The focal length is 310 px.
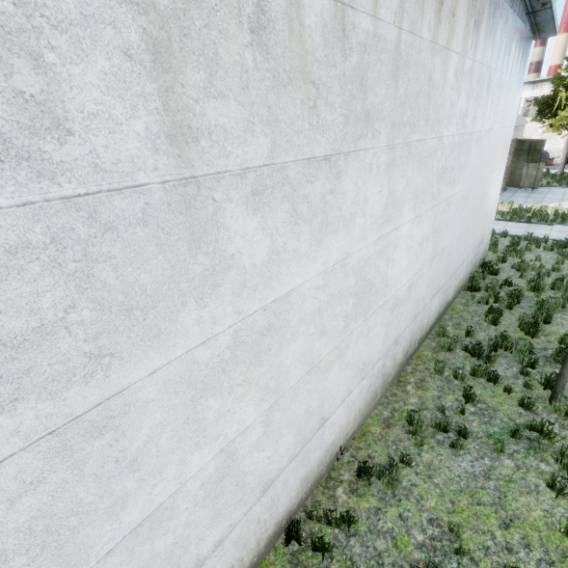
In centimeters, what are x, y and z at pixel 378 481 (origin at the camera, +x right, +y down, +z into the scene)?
(162, 340, 547)

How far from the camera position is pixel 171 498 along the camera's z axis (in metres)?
2.87

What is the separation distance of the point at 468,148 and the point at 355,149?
18.0 ft

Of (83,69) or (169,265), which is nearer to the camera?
(83,69)

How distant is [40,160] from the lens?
5.11 ft

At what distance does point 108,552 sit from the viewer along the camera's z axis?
8.18 ft

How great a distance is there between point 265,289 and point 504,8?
30.5 ft

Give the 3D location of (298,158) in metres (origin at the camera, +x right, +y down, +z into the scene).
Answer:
(0.14, -1.25, 3.05)

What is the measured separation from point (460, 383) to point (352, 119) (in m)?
6.58

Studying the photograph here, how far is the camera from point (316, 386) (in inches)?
179

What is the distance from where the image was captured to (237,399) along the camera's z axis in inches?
128

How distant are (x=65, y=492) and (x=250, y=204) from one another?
2510 mm

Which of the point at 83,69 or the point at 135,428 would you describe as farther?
the point at 135,428

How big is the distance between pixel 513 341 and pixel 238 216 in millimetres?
9159

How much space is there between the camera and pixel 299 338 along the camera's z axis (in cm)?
387

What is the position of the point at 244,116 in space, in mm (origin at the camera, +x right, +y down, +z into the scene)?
(-322, -1356, 2444)

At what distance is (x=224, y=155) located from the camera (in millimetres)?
2392

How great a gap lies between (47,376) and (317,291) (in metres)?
2.83

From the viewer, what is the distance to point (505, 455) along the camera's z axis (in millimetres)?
5775

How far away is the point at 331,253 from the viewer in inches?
156

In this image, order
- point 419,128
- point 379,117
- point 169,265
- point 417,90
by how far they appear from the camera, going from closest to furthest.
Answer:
point 169,265
point 379,117
point 417,90
point 419,128

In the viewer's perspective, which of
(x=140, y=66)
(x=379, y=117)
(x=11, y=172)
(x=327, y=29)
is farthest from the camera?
(x=379, y=117)

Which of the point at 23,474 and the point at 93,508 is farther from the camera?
the point at 93,508
